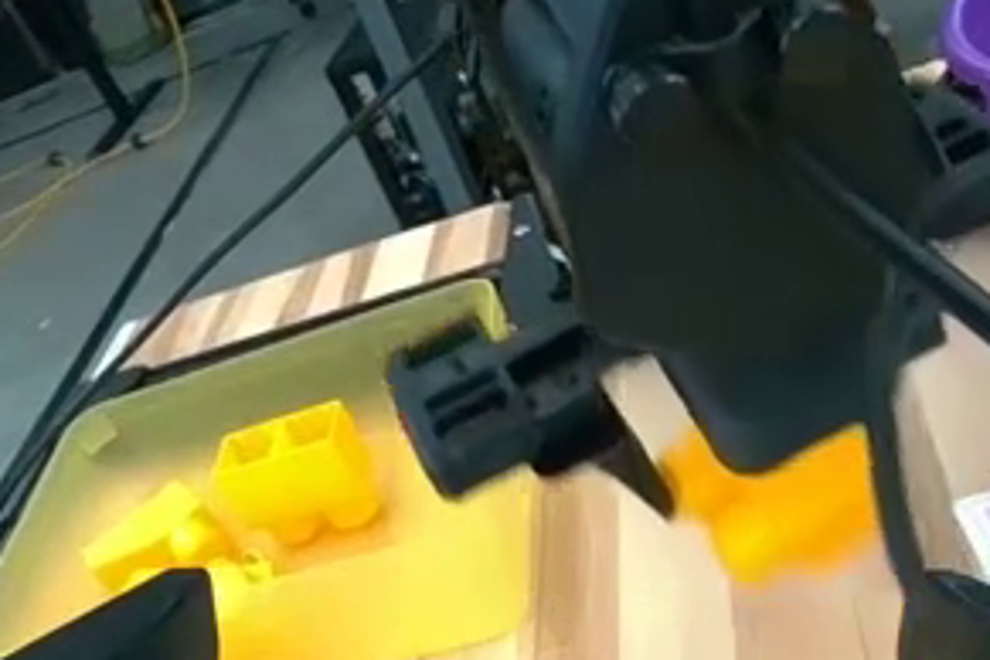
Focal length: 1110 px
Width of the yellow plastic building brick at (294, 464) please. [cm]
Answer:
7.3
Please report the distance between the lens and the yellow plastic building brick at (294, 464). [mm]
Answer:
516
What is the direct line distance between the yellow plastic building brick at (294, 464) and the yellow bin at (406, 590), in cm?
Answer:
11.2
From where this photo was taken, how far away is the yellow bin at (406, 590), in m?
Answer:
0.433
